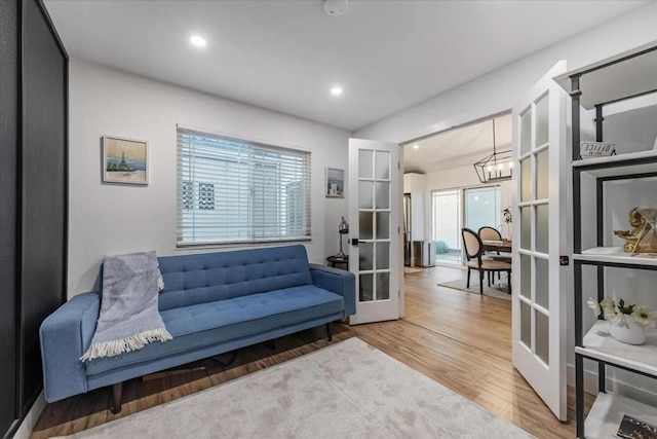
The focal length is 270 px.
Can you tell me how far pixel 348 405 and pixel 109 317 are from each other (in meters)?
1.71

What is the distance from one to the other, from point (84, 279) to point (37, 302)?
594 mm

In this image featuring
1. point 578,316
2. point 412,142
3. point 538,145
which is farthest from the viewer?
point 412,142

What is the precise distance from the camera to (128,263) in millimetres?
2150

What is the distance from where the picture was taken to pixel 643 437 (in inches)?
48.4

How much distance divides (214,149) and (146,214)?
92 centimetres

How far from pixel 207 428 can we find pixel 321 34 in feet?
8.57

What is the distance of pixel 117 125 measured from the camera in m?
2.30

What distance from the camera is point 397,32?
1.89 meters

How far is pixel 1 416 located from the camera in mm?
1209

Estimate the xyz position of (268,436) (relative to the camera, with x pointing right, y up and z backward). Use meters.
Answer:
(-0.33, -1.17, -1.45)

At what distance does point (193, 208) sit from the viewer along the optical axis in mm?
2699

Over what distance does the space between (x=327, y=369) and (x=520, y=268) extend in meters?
1.68

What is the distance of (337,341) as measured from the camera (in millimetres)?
2580

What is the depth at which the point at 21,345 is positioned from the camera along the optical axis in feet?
4.55

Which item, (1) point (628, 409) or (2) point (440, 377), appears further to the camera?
(2) point (440, 377)

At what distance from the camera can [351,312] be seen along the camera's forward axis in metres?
2.71

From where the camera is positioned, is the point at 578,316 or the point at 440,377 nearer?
the point at 578,316

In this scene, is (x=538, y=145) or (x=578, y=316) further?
(x=538, y=145)

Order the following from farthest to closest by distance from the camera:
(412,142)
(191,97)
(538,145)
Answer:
(412,142), (191,97), (538,145)

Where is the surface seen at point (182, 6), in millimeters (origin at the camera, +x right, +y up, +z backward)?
(-908, 1319, -1657)

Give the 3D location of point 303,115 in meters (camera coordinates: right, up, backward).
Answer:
(-0.31, 1.30, -3.34)

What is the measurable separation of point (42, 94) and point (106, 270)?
125cm
